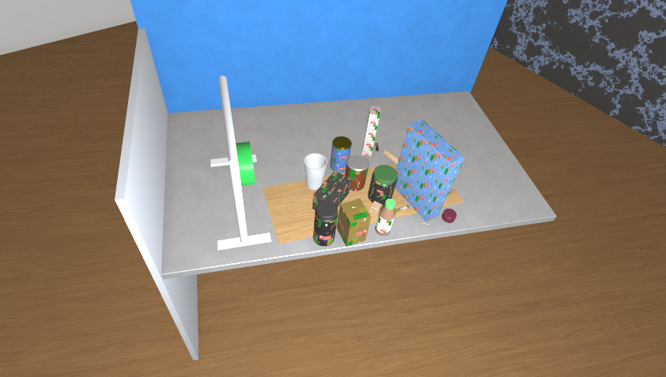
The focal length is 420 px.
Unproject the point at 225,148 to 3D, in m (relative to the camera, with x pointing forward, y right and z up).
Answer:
(1.532, -0.396, 0.148)

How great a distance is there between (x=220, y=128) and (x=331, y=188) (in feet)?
1.793

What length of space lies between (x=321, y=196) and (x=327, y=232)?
0.140 m

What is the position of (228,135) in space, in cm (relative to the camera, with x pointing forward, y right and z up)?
(105.9, -26.4, 13.4)

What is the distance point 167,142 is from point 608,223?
2.319 metres

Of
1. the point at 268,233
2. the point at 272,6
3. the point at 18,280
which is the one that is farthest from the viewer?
the point at 18,280

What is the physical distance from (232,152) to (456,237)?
150.6cm

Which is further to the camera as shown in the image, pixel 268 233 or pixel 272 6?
pixel 272 6

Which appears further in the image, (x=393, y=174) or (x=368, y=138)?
(x=368, y=138)

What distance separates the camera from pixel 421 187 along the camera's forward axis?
133.5 cm

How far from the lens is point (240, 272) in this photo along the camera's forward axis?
1.949 metres

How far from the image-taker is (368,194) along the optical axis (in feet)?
4.644

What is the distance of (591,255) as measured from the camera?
2.181m

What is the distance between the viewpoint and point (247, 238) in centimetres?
126.0

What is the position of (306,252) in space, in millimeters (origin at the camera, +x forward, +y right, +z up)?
(1270, -80, -194)

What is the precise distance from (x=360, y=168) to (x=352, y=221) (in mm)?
229

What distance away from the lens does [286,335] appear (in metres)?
1.772

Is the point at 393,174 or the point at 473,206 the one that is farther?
the point at 473,206

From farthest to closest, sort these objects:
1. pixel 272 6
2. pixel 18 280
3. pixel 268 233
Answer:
1. pixel 18 280
2. pixel 272 6
3. pixel 268 233

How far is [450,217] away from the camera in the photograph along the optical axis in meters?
1.374

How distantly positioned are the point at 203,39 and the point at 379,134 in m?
0.732

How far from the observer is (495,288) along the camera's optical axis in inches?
78.94

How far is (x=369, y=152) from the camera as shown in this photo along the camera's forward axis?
1.554m
